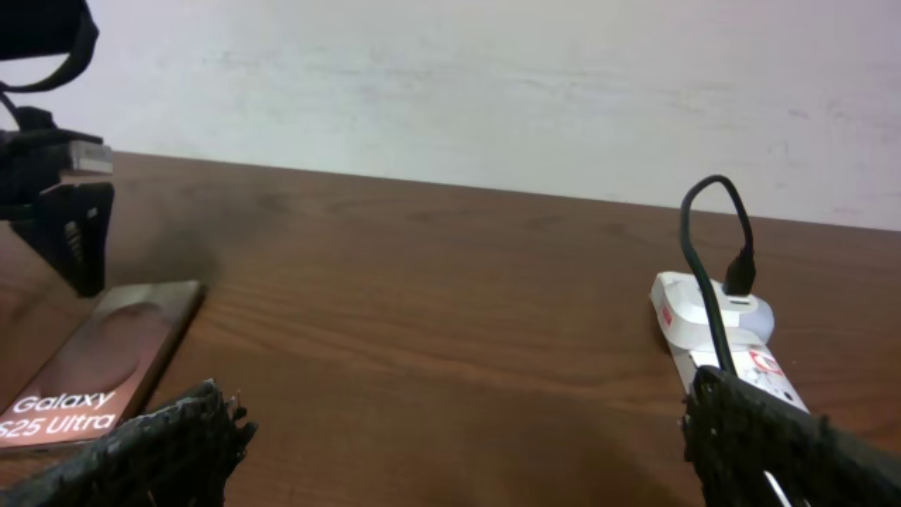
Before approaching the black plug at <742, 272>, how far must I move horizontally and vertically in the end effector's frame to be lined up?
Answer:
Right 212 mm, down 79 mm
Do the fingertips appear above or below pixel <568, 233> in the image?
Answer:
Below
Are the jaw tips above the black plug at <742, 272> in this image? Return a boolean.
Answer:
False
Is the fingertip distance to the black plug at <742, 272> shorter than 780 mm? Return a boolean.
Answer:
True
